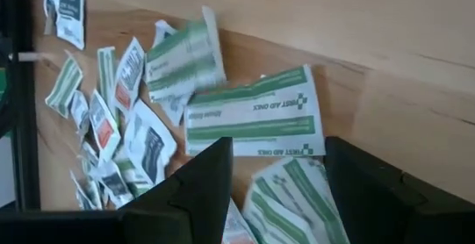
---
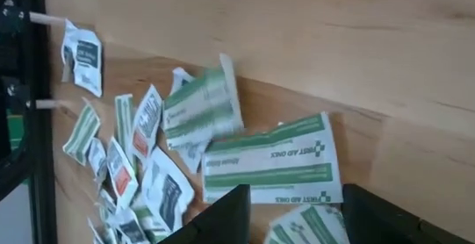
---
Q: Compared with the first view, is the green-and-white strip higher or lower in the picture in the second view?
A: lower
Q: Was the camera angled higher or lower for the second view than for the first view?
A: higher
